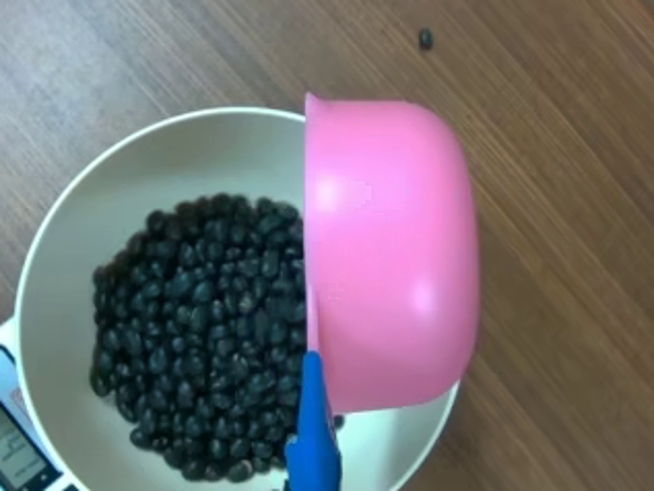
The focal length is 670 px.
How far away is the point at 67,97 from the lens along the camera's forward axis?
1.201 feet

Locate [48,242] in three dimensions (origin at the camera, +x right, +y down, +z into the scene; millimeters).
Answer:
(-104, -1, 251)

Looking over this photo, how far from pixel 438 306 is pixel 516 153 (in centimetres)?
28.6

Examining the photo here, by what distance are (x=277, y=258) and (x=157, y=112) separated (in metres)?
0.126

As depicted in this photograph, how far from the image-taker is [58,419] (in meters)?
0.246

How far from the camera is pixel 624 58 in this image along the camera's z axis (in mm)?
413

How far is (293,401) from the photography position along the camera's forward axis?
291 millimetres

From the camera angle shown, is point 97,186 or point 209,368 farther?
point 209,368

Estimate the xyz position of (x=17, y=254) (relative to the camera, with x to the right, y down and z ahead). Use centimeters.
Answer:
(-16.0, 0.5, 34.5)

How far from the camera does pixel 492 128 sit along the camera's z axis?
15.45 inches

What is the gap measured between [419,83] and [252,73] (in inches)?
3.79

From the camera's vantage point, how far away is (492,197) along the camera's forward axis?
38.3 cm

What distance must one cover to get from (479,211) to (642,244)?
10.0 centimetres

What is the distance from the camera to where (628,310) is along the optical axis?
0.378 metres

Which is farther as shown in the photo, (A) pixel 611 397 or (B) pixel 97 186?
(A) pixel 611 397

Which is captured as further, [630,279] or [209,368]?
[630,279]

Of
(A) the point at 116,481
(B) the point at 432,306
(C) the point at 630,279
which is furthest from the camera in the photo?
(C) the point at 630,279

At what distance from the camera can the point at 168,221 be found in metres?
0.302

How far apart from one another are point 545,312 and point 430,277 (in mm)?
268

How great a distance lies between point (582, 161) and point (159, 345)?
264mm

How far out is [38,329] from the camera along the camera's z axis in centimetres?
25.0

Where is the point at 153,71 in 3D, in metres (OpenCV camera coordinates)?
(-0.096, -0.096, 0.375)

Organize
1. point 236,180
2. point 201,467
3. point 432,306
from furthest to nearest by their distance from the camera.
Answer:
point 236,180 → point 201,467 → point 432,306
